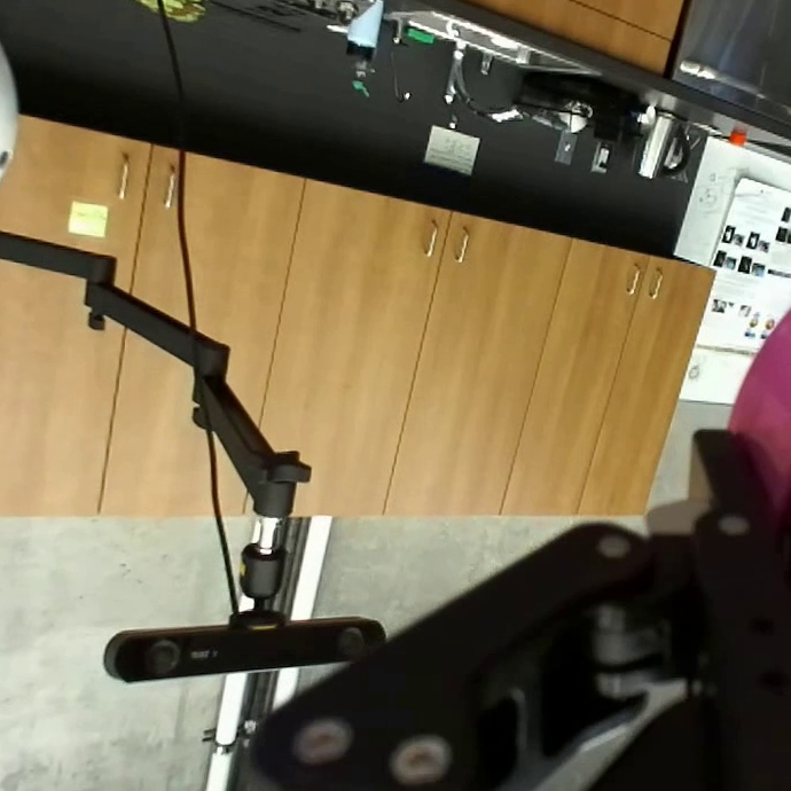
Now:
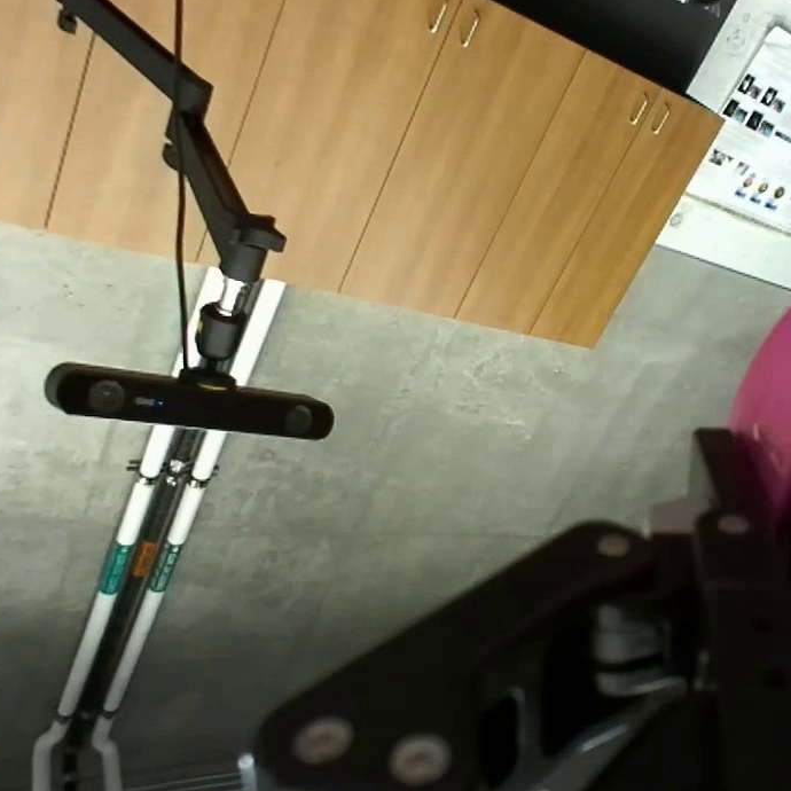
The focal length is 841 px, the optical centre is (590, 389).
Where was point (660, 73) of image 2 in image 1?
[646, 243]
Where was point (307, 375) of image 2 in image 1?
[367, 604]
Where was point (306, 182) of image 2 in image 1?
[336, 417]
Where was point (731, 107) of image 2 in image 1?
[720, 257]
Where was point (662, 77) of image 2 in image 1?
[647, 246]
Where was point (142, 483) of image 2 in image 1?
[220, 752]
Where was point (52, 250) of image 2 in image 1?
[107, 533]
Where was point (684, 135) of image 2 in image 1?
[682, 293]
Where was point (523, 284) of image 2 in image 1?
[559, 467]
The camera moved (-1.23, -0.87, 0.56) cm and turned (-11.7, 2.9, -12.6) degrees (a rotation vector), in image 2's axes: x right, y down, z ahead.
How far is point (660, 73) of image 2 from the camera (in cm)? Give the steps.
Match in image 1: (646, 243)
Lens distortion: small
With the camera's turn undone = (646, 243) rotated by (11.7, -2.9, 12.6) degrees = (657, 71)
Shift in x = 657 - 660 = -3 px, too small to triangulate
Estimated depth ~ 279.5 cm
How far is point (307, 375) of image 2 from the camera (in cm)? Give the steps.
Match in image 1: (367, 604)
Lens distortion: small
With the camera's turn undone = (367, 604) rotated by (11.7, -2.9, 12.6) degrees = (304, 374)
Shift in x = 304 - 307 = -3 px, too small to triangulate
Estimated depth ~ 293.8 cm
